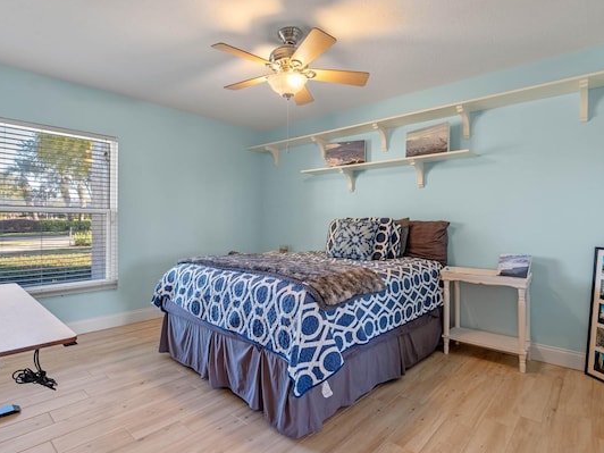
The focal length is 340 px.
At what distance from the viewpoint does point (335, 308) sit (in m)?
1.88

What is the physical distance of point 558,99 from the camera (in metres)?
2.73

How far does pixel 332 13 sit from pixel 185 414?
8.29 feet

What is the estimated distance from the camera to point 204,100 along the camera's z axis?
11.8ft

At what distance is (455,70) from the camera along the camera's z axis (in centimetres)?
296

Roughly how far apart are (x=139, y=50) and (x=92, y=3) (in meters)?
0.54

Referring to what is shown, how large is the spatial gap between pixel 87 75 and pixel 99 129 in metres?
0.54

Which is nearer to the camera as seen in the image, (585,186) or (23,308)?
(23,308)

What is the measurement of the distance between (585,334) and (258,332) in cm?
245

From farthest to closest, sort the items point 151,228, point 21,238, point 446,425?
point 151,228, point 21,238, point 446,425

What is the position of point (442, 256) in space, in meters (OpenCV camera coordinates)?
(1.24, 0.26, 3.11)

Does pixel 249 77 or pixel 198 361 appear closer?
pixel 198 361

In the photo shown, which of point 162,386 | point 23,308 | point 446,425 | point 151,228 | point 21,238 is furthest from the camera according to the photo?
point 151,228

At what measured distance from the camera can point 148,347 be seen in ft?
9.58

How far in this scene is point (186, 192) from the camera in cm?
402

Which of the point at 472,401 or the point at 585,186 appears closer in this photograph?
the point at 472,401

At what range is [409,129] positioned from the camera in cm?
349

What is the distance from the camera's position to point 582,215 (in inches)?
104

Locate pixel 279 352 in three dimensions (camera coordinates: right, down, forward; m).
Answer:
(-0.12, 0.66, 1.81)

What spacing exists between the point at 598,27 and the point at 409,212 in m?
1.87

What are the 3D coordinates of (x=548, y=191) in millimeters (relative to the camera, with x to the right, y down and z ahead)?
(1925, -277, 2765)

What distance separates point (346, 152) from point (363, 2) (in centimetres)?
191

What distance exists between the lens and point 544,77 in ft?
9.13
